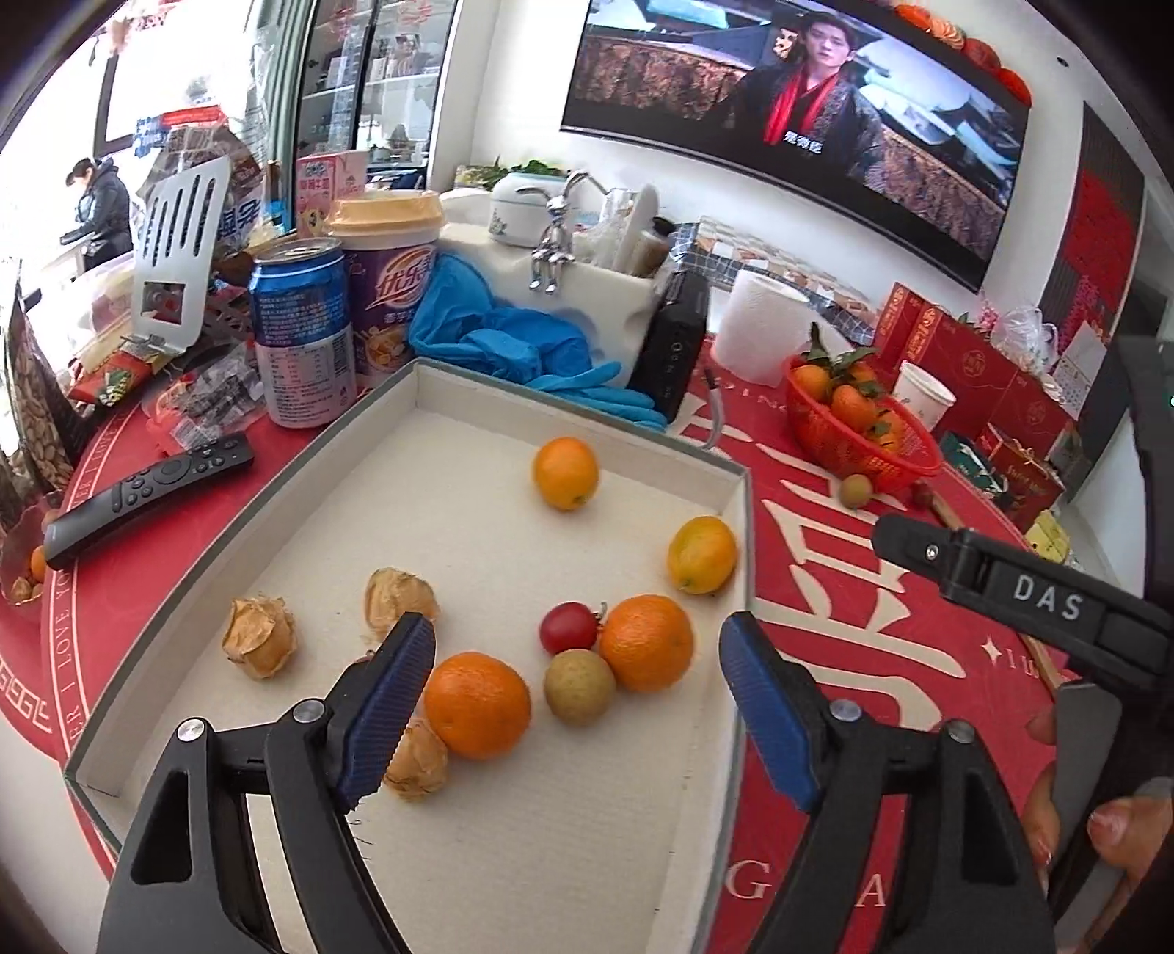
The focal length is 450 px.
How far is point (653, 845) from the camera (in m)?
0.124
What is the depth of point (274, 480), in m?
0.164
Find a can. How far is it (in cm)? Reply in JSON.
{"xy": [299, 279], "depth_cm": 18.6}
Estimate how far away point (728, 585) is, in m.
0.200
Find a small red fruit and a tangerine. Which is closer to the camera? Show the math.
Small red fruit: at (569, 627), depth ~ 16.4 cm
Tangerine: at (475, 700), depth ~ 12.4 cm
Compare the depths: 12.4 < 16.4
Answer: tangerine
